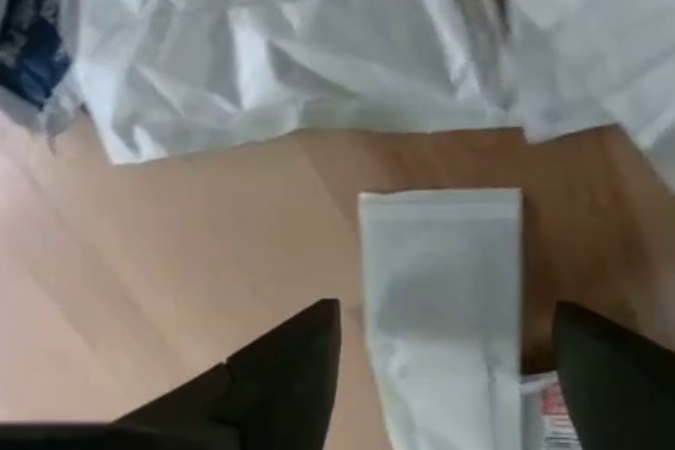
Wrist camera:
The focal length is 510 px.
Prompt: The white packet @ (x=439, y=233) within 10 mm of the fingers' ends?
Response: No.

